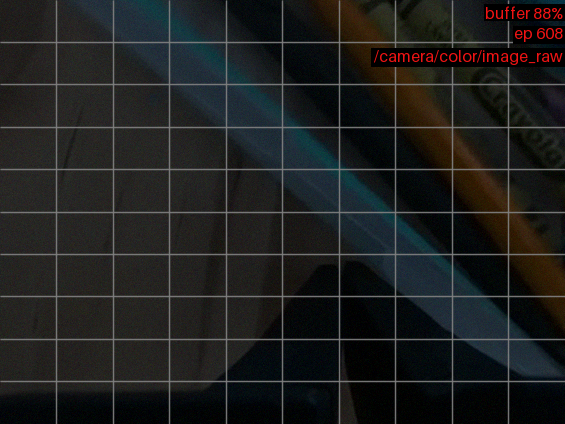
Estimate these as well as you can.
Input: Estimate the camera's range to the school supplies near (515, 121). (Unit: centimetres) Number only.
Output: 10.4
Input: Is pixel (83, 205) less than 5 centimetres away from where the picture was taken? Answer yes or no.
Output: no
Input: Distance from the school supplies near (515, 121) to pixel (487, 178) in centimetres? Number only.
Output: 1.3
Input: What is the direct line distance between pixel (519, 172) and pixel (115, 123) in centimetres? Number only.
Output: 9.0
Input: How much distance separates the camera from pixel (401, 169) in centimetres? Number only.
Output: 10.9
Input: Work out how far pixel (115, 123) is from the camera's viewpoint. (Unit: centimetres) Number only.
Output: 10.9
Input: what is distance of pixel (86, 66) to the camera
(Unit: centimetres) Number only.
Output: 10.8
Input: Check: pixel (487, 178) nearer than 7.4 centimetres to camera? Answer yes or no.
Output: no
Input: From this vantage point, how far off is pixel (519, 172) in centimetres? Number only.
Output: 11.0
